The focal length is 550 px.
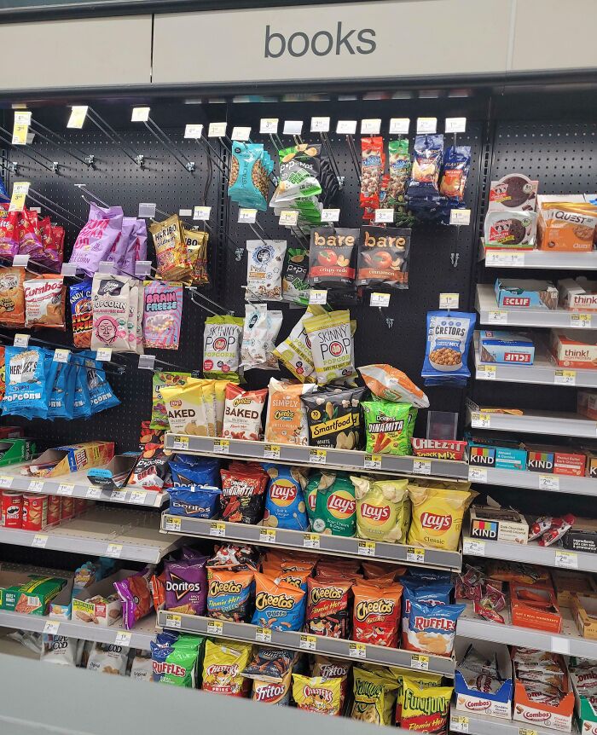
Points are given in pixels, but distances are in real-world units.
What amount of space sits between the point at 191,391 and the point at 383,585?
1.29 meters

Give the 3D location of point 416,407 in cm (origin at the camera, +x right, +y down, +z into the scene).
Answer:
(55, 18, 254)

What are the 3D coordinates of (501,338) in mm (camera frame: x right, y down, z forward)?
(901, -130, 2439)

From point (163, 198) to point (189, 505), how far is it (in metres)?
1.75

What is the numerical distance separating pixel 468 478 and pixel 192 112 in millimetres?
2286

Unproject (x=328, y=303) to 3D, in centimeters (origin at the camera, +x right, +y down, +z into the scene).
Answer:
(16, -33, 287)

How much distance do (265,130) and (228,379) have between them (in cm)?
124

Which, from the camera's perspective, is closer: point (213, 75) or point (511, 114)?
point (213, 75)

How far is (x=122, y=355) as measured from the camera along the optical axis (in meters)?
3.23

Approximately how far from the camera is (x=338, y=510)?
257 cm

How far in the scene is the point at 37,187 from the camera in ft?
11.2

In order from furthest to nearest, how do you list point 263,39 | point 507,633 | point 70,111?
point 70,111 > point 507,633 > point 263,39

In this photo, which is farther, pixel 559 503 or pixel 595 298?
pixel 559 503

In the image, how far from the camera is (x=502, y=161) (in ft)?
8.94

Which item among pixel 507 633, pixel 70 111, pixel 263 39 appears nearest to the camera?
pixel 263 39

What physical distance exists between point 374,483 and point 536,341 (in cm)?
104

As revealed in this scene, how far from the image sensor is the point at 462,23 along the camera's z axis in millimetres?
1827

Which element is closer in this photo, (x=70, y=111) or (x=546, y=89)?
(x=546, y=89)

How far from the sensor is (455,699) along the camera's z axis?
2443mm

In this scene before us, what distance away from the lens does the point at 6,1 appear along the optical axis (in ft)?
7.10

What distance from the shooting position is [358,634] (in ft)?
8.23

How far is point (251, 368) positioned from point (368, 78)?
5.17 feet

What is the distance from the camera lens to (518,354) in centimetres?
237
